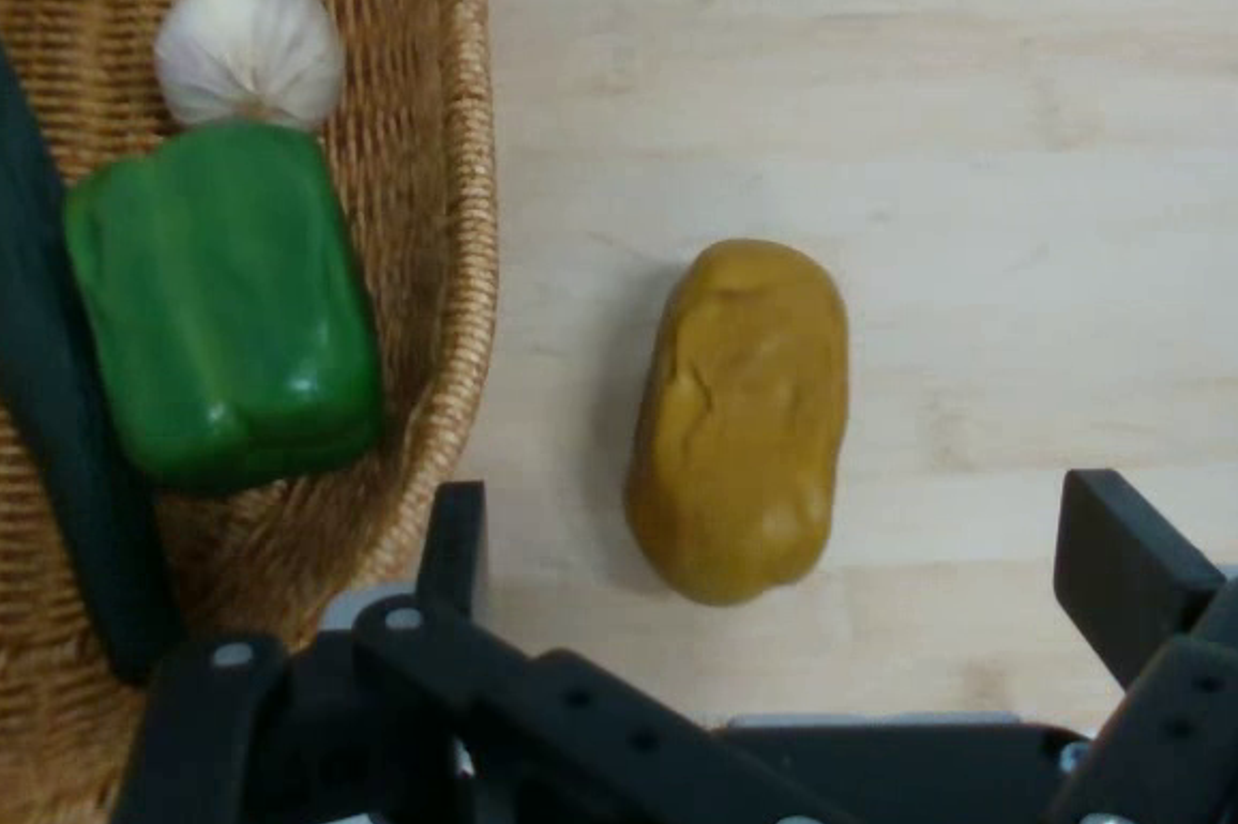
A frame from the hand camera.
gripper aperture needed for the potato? 0.050m.
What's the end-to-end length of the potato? 0.092m.
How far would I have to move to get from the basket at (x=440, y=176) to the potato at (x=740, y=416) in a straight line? 0.096m.
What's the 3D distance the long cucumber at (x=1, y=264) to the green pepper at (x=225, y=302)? 0.065m.
